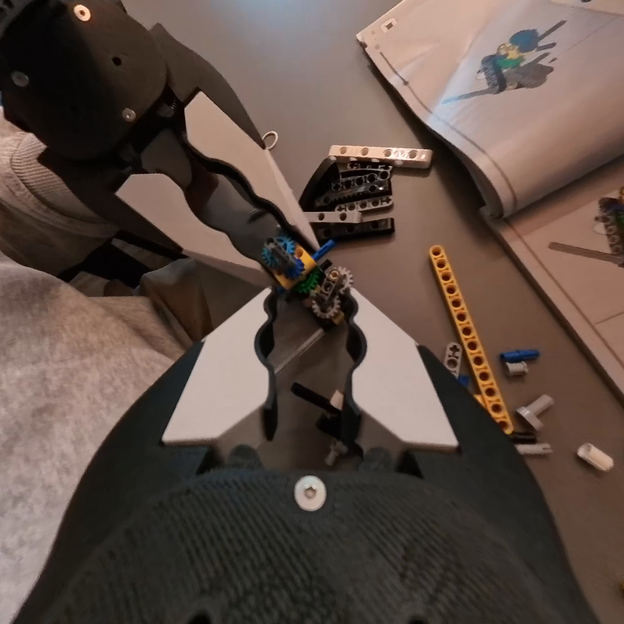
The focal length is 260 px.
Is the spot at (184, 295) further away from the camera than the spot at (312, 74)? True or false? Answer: True.
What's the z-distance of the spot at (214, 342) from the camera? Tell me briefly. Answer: Looks like 93 millimetres.
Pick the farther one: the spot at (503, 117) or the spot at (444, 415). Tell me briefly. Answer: The spot at (503, 117), by depth.
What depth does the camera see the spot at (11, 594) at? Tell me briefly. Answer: Somewhere near 117 millimetres.
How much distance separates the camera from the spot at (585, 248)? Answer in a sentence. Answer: It's roughly 130 millimetres from the lens.
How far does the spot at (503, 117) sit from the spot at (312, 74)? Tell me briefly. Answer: Somewhere around 159 millimetres.
